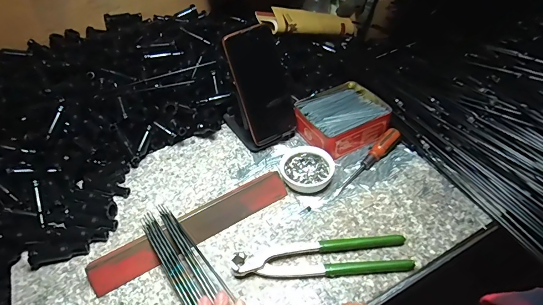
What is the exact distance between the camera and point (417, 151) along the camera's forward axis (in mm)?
533

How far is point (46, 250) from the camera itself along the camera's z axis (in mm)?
420

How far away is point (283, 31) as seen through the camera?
2.187 feet

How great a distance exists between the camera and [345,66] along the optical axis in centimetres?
65.5

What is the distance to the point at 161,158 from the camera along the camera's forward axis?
0.551 metres

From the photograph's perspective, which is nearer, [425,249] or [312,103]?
[425,249]

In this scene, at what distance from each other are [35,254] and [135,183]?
0.152 meters

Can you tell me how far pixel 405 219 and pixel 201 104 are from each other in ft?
1.158

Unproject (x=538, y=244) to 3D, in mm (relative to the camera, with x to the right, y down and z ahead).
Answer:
(303, 104, 427)

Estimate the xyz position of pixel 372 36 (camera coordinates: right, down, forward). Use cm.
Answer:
(19.8, -22.9, 70.2)

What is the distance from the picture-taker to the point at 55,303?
39.0 centimetres

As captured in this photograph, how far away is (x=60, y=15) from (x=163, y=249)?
46.6 centimetres

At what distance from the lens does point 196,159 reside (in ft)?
1.789

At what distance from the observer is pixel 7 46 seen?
570mm

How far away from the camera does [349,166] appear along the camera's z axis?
52.0 centimetres

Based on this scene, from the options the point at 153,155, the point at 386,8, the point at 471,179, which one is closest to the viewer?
the point at 471,179

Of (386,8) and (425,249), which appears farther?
(386,8)

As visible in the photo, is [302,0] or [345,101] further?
[302,0]

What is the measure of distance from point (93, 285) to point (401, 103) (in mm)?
498

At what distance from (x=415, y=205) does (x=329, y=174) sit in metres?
0.115

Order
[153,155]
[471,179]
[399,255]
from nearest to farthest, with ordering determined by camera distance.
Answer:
[399,255] < [471,179] < [153,155]

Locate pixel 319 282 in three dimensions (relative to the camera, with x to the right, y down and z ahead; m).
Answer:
(0.052, 0.143, 0.397)

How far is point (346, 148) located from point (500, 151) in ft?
0.650
